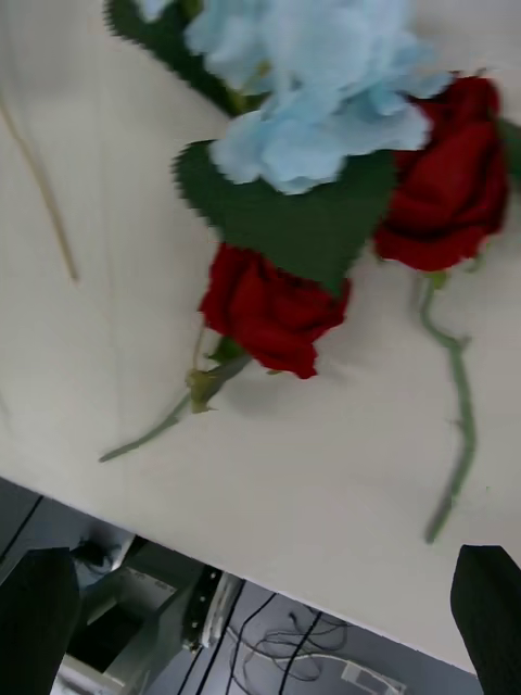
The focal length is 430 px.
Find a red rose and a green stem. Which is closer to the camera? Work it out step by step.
Red rose: pixel (276, 319), depth ≈ 22.6 cm
Green stem: pixel (455, 349), depth ≈ 25.8 cm
Depths: 22.6 < 25.8
Answer: red rose
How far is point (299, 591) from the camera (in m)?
0.402
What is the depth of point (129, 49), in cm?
25.6
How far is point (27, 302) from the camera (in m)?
0.378
